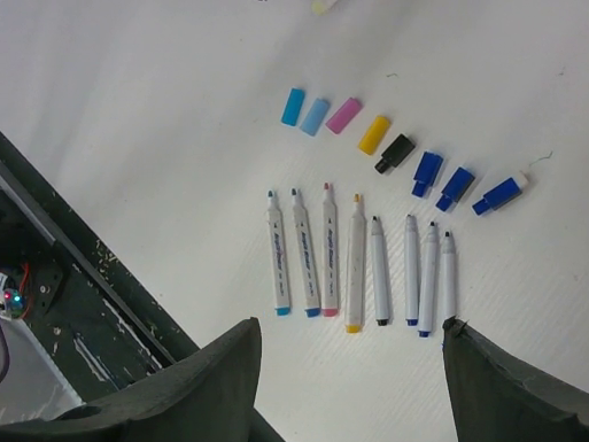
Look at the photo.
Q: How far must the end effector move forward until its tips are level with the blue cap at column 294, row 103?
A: 0.279 m
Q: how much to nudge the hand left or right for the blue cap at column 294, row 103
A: Left by 0.051 m
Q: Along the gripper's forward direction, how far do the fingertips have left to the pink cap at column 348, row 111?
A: 0.252 m
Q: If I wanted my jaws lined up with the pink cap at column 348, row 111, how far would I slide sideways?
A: Left by 0.004 m
